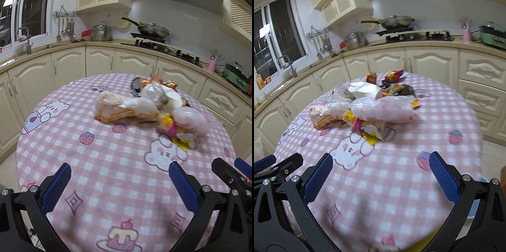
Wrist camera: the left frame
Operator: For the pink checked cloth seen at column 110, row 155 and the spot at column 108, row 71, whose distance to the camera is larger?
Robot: The spot at column 108, row 71
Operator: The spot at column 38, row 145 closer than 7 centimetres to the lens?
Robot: No
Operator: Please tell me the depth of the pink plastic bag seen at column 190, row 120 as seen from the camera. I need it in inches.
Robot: ~7.5 inches
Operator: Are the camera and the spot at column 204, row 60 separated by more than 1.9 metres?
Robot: No
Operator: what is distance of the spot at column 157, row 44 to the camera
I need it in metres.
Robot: ~0.872 metres
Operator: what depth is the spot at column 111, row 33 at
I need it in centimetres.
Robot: ~132.5 centimetres
